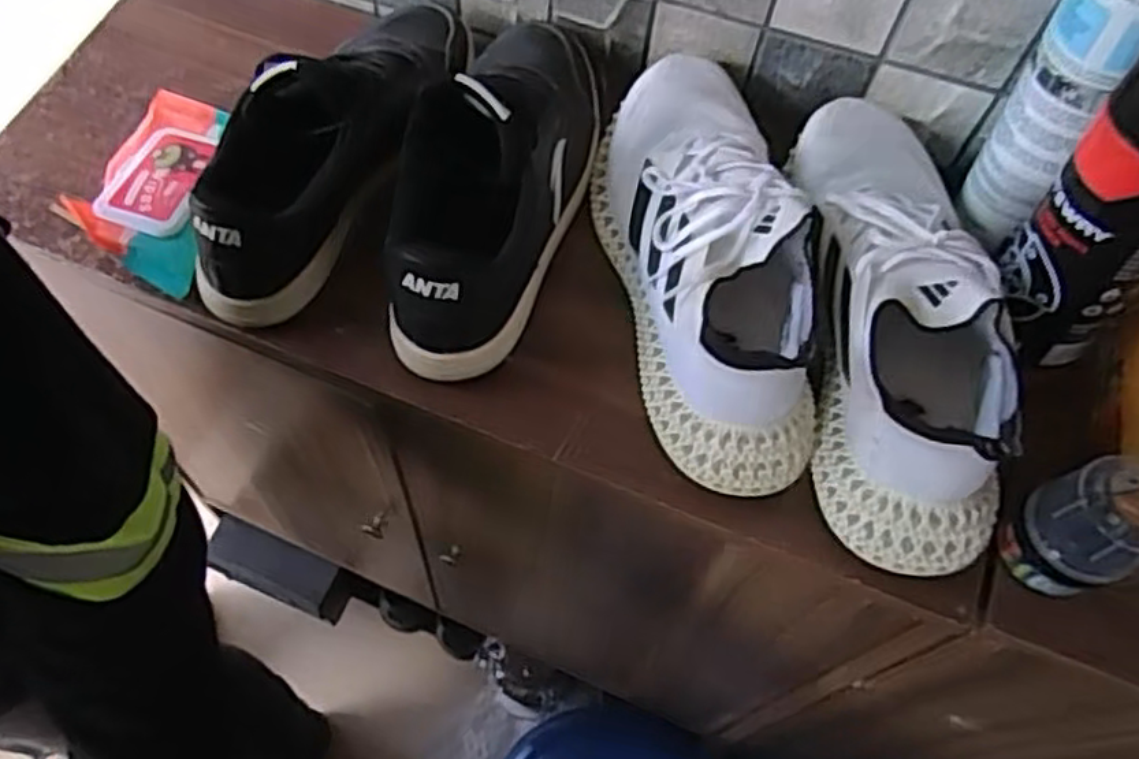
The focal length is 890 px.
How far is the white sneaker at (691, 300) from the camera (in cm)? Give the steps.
Edges: (659, 59), (778, 493)
Actual span parallel to the image plane: about 27.1 cm
Span in pixels = sqrt((778 - 659)^2 + (493 - 59)^2) = 450 px
Depth = focal length * actual span / span in pixels = 890 * 27.1 / 450 = 53.6 cm
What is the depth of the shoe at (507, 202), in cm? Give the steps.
Edges: (534, 22), (437, 382)
Actual span parallel to the image plane: about 23.9 cm
Span in pixels = sqrt((534 - 437)^2 + (382 - 22)^2) = 373 px
Depth = focal length * actual span / span in pixels = 890 * 23.9 / 373 = 57.0 cm
